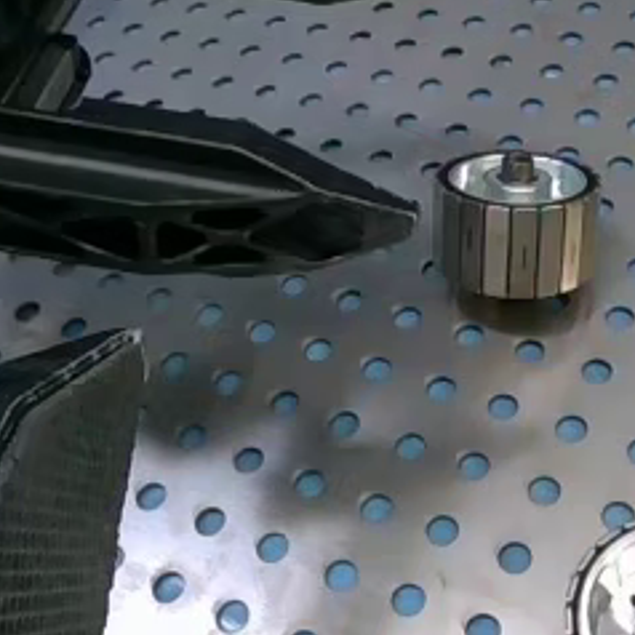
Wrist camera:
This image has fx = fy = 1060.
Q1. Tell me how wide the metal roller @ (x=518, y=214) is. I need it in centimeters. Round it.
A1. approximately 3 centimeters

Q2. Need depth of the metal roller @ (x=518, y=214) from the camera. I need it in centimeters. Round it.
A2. approximately 21 centimeters

